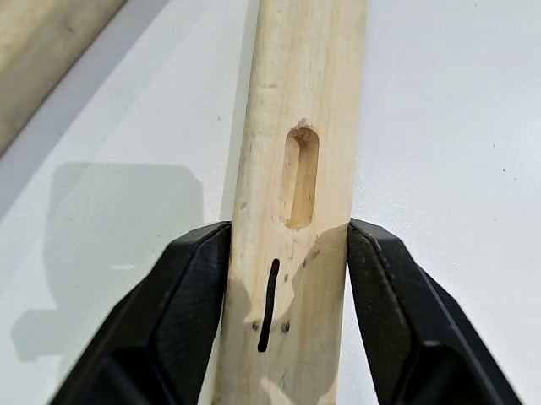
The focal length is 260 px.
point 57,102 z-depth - 11 centimeters
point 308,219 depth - 9 centimeters
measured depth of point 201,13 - 12 centimeters
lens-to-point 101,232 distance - 11 centimeters
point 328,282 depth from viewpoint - 9 centimeters
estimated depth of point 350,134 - 10 centimeters
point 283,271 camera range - 9 centimeters
